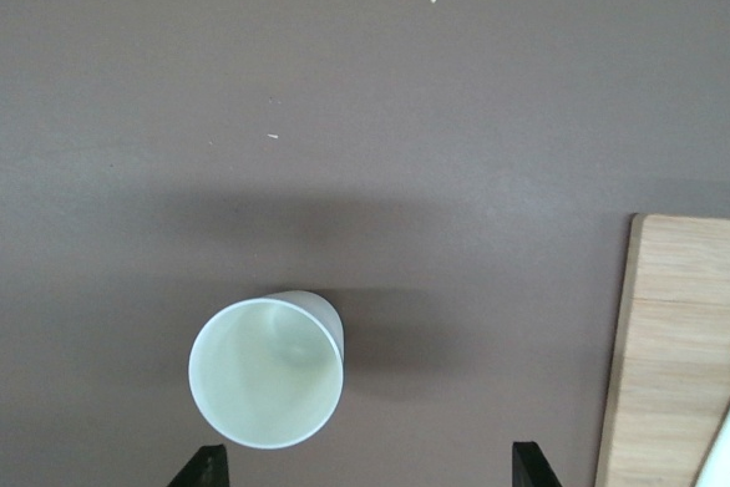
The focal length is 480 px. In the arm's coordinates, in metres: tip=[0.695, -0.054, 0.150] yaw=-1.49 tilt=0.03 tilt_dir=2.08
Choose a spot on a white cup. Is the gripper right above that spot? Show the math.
White cup: pixel (267, 356)
Going straight down, the gripper lands at: (387, 338)
Offset right in the image ≈ -0.076 m
Offset up in the image ≈ -0.009 m
Image right, in the arm's axes = (cos(yaw), sin(yaw)) = (cos(-1.49), sin(-1.49)) = (0.081, -0.997)
Image up, in the arm's axes = (-sin(yaw), cos(yaw)) = (0.997, 0.081)
Move = offset right * image right + offset up * image up = -0.076 * (0.081, -0.997) + (-0.009) * (0.997, 0.081) = (-0.015, 0.075) m
New position = tip + move = (0.695, -0.054) + (-0.015, 0.075) = (0.680, 0.021) m
Distance to move = sqrt((-0.015)^2 + 0.075^2) = 0.076 m
Lined up (within 0.02 m)? 0.076 >= 0.02, so no
